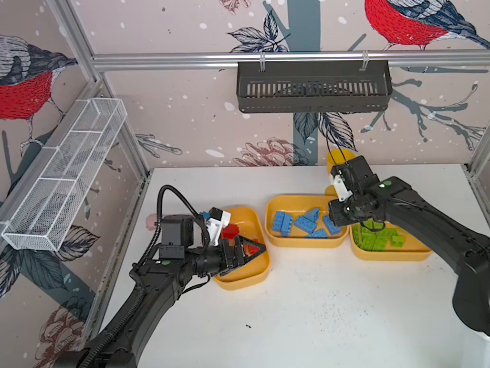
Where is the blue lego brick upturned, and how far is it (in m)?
(282, 221), 1.068 m
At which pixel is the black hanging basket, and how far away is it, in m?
(365, 85), 0.979 m
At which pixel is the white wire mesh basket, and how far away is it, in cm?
(79, 146), 87.2 cm
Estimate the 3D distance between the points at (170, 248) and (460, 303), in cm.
52.3
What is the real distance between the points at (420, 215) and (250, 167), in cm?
79.3
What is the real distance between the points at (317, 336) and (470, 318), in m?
0.436
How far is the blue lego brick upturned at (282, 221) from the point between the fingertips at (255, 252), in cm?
25.9
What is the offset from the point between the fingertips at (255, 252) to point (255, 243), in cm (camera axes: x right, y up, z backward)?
0.3, 2.7, 5.2
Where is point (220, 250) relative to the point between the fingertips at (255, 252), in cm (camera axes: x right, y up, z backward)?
-6.8, 1.7, 7.6
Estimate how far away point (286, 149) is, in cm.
124.3
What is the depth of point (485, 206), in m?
1.203
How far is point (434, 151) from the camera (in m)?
1.248
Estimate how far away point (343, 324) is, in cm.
88.6
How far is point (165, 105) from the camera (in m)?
1.103
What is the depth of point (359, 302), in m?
0.923
